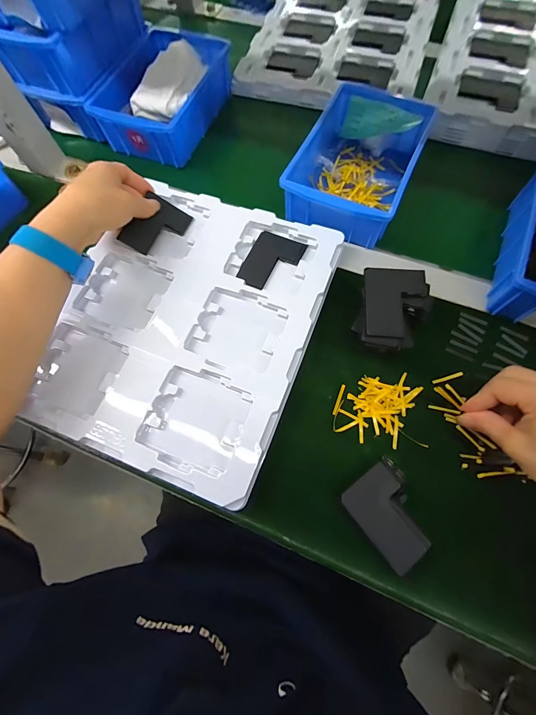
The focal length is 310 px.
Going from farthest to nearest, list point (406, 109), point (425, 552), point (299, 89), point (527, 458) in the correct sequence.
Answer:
point (299, 89), point (406, 109), point (425, 552), point (527, 458)

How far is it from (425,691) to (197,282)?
1.093 meters

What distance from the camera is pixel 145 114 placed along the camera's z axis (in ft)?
1.428

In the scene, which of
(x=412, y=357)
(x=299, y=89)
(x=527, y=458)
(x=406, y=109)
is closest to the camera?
(x=527, y=458)

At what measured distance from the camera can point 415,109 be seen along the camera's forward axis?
408mm

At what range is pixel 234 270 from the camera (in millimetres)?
364

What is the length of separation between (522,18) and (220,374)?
0.760 meters

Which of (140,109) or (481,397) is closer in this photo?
(481,397)

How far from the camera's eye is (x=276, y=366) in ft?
1.029

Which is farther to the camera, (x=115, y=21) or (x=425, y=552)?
(x=115, y=21)

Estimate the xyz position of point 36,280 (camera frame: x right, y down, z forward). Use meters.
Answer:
(-0.202, -0.067, 0.271)

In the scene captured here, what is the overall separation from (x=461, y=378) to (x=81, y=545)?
1029 mm

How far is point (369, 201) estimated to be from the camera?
41.3 centimetres

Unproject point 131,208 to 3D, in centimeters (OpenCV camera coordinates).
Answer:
(-14.5, -15.8, 33.0)

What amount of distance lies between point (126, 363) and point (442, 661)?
3.469 ft

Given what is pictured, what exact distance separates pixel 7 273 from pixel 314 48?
0.603 m

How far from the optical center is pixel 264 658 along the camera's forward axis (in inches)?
9.33

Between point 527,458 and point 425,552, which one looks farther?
point 425,552

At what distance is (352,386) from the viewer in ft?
1.070

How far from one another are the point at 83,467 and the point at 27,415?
855 millimetres

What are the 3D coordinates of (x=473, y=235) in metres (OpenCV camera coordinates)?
(0.353, -0.209, 0.533)

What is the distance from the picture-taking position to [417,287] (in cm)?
30.8

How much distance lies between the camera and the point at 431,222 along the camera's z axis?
59.6 centimetres
